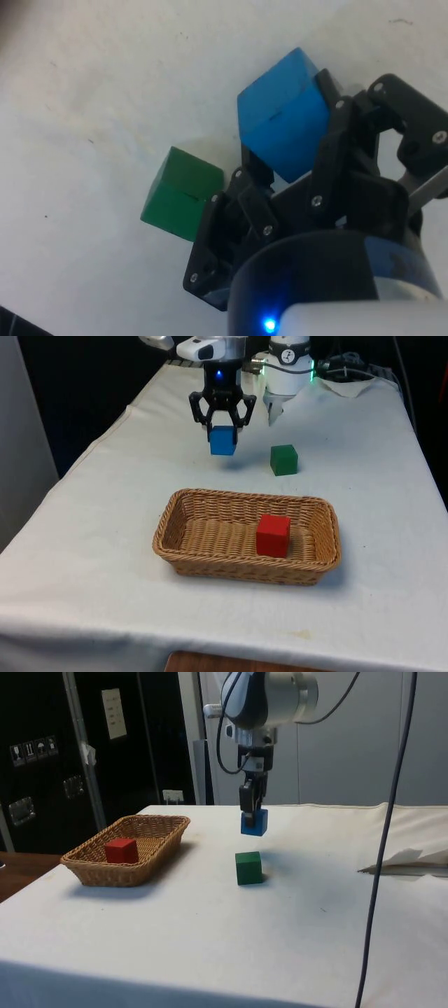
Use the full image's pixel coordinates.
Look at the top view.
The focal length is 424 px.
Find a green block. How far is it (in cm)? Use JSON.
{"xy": [180, 194], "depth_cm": 32.9}
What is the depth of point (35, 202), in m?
0.415
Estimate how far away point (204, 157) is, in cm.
36.8
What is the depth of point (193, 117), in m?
0.345
